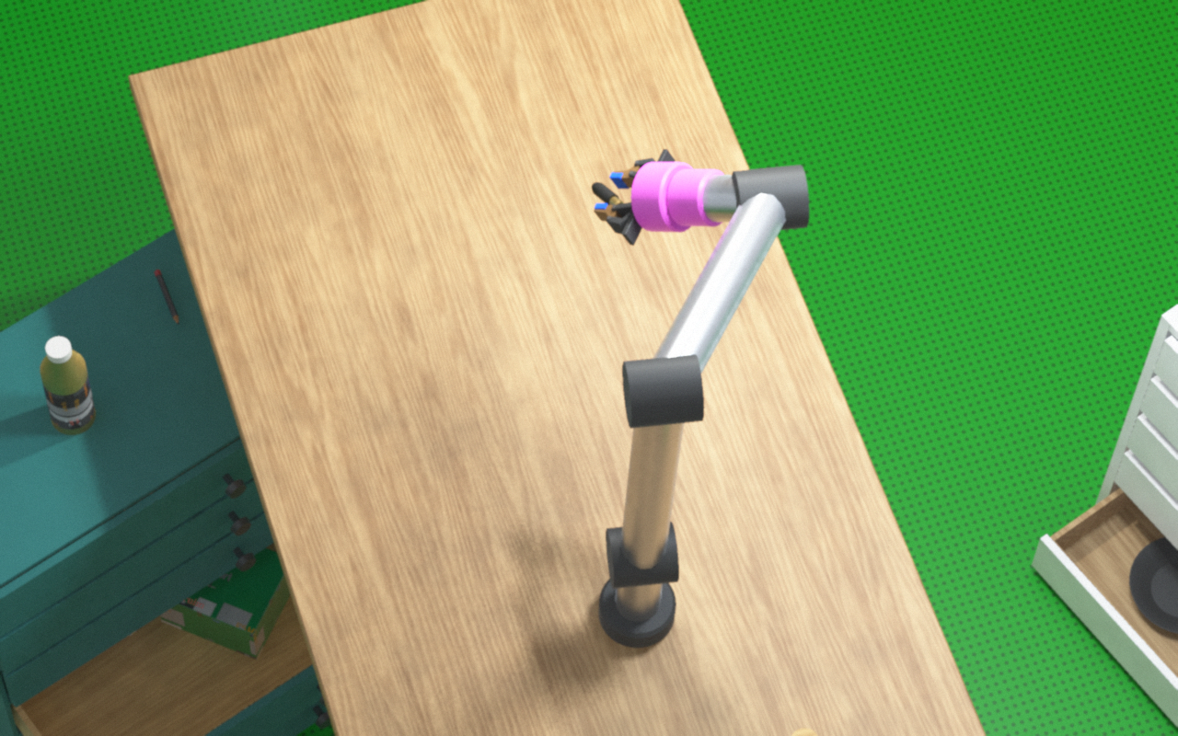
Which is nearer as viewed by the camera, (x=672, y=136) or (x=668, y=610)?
(x=668, y=610)

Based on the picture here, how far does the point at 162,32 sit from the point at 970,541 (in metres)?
1.455

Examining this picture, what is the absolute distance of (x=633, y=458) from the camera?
3.427m

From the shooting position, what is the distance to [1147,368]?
4394 mm

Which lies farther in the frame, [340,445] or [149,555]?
[149,555]

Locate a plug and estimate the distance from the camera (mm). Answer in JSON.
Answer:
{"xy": [606, 194], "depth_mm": 3661}

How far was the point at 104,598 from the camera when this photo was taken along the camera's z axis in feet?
13.906

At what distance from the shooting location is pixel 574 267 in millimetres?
4037

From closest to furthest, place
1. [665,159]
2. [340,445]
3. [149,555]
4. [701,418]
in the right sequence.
[701,418] < [665,159] < [340,445] < [149,555]

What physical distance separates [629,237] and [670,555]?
1.147ft

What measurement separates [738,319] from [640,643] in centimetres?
45.0

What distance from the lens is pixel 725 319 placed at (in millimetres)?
3379

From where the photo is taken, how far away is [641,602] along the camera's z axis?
12.225 ft

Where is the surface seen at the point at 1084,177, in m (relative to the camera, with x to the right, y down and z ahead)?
(0.741, -0.286, 5.015)

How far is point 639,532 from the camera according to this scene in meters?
3.566

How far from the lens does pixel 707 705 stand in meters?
3.761

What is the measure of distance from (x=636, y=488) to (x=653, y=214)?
0.311 meters

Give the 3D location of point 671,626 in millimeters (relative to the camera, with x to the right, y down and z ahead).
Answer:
(93, 292, 3794)
